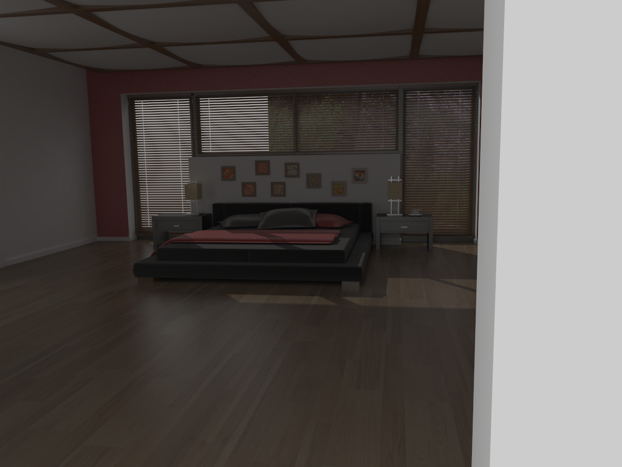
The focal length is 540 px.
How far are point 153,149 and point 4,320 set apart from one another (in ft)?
13.9

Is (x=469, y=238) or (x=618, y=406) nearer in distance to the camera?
(x=618, y=406)

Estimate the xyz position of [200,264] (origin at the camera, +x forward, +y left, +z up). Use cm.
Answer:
(505, 103, -29)

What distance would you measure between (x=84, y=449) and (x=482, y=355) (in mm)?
1822

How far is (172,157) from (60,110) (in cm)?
157

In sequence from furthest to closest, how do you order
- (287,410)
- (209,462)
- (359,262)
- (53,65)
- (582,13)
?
(53,65) > (359,262) > (287,410) > (209,462) > (582,13)

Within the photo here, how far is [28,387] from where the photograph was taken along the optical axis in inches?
109

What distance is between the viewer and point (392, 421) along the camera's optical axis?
2364mm

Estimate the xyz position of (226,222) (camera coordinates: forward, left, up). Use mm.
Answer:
(6683, 1051, 132)

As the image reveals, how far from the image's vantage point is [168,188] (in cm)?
788

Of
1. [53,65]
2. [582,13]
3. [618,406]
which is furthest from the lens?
[53,65]

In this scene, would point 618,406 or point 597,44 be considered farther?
point 618,406

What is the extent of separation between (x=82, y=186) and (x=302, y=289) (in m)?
4.32

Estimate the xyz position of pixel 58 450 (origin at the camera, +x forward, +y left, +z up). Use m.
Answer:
(2.16, 1.01, -0.87)

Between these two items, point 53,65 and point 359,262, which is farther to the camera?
point 53,65

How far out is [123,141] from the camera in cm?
769

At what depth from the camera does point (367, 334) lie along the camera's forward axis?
3.54 meters

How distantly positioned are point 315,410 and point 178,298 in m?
2.35

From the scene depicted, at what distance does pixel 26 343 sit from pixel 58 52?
392cm

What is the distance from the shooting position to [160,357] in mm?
3171

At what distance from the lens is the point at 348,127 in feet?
24.3

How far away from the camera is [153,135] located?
25.8ft

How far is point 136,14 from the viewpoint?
4.49 meters
